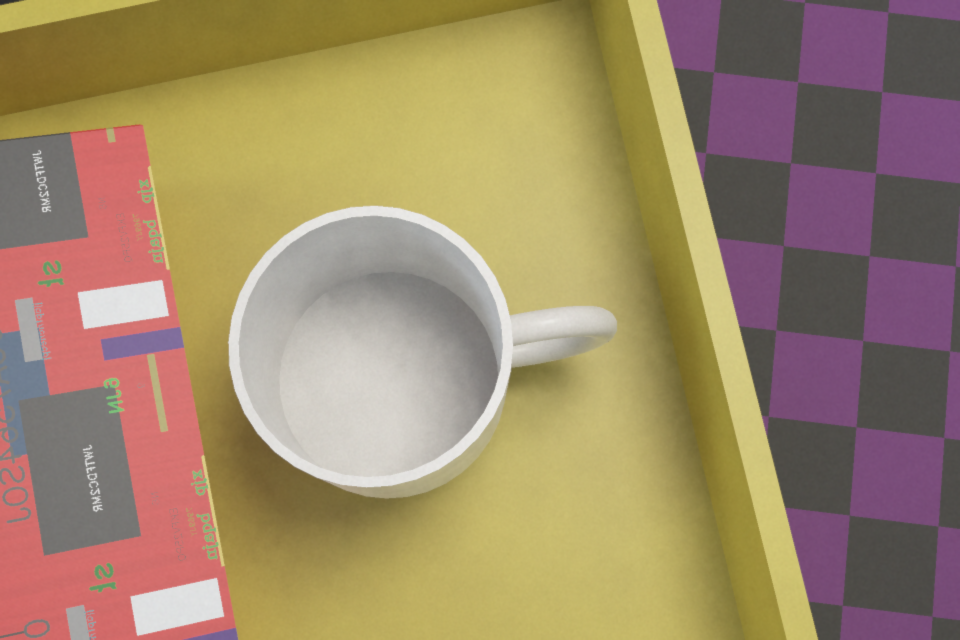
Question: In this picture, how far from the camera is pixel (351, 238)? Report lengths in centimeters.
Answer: about 44.9cm

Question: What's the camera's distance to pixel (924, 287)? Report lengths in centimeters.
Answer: about 51.5cm

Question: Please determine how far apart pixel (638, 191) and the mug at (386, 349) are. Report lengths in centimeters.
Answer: about 11.0cm

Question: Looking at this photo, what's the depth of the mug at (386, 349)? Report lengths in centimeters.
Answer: about 50.4cm

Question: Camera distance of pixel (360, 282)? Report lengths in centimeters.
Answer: about 50.8cm

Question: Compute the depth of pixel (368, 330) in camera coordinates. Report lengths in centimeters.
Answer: about 50.5cm

